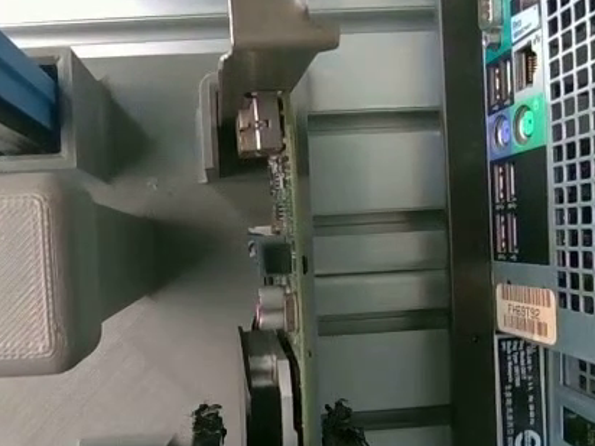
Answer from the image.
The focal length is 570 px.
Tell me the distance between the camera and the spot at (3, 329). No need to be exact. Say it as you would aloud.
seven centimetres
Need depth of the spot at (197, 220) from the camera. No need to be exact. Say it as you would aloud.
twenty-two centimetres
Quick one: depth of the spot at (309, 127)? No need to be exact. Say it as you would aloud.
twenty-three centimetres
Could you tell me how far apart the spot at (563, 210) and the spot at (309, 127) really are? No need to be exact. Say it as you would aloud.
ten centimetres
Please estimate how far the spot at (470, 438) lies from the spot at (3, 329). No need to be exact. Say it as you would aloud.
nineteen centimetres
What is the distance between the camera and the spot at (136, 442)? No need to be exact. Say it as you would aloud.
twenty-one centimetres
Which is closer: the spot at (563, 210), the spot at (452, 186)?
the spot at (563, 210)
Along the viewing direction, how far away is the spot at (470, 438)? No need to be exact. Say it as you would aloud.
twenty-two centimetres
